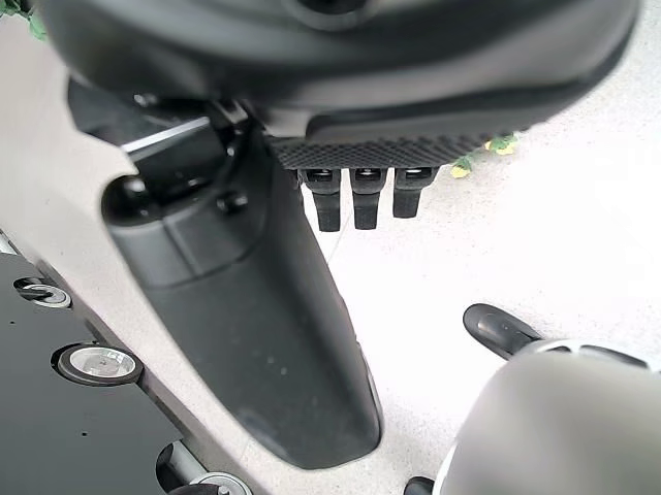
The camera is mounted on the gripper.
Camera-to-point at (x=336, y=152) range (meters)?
The point at (x=336, y=152) sits about 0.082 m away.

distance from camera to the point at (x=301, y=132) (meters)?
0.067 m or so.

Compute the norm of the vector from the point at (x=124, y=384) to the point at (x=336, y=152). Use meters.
roughly 0.920 m

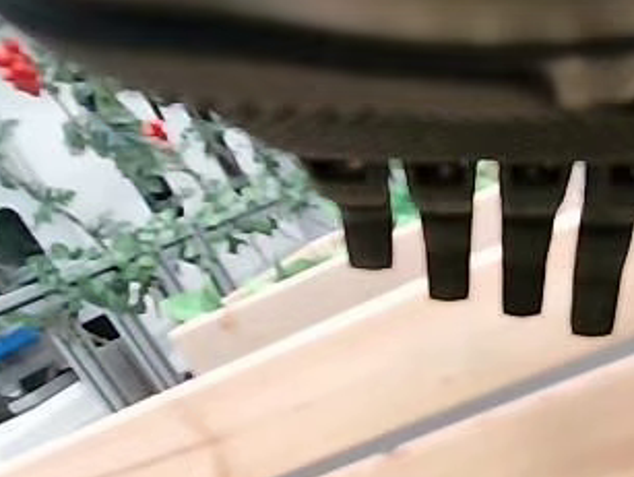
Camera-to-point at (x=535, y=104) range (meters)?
The point at (x=535, y=104) sits about 0.062 m away.

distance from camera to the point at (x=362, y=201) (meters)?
0.127 m or so.

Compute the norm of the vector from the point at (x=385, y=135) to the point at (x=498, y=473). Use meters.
roughly 0.257 m

